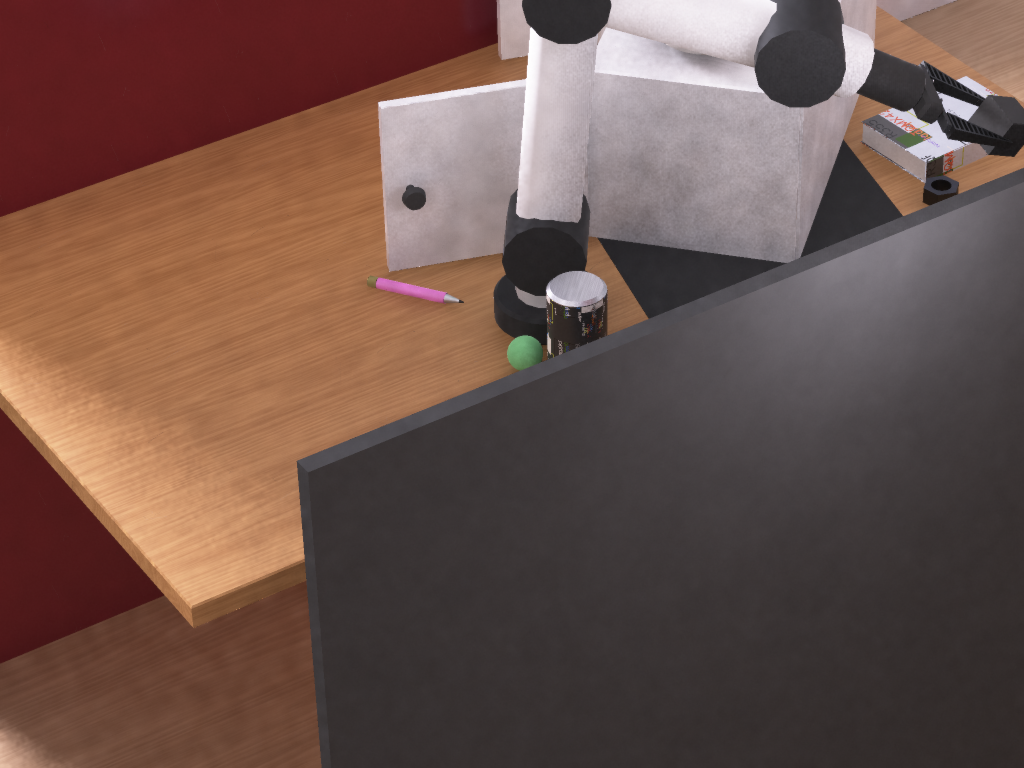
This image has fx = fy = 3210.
the marker @ [411, 290] z distance from camera ... 12.0 ft
the spot at pixel [68, 102] camera depth ... 12.5 ft
distance from camera to the nut @ [939, 189] ... 12.5 ft
depth of the spot at pixel [374, 193] ... 12.6 ft
the block @ [1001, 122] z distance from camera ... 11.2 ft
distance camera to the ball @ [524, 352] ... 11.6 ft
Euclidean distance the marker @ [411, 290] to the nut @ [939, 189] ... 2.1 ft
